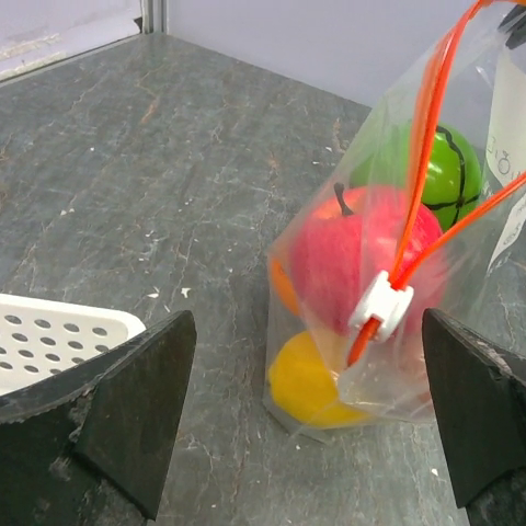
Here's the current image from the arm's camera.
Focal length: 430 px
Operator question: is the white perforated basket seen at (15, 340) on the right of the gripper?
=> No.
If the gripper moves 2 centimeters in the direction it points, is it still short of the white perforated basket, or not?
=> Yes.
